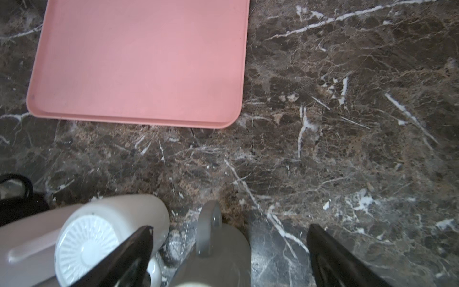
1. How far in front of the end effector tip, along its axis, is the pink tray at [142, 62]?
Along where the gripper points, the separation between its tips and the pink tray at [142, 62] is 240 mm.
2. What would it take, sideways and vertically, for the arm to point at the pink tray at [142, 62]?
The planar move that aligns the end effector with the pink tray at [142, 62] is 144 mm left and 78 mm up.
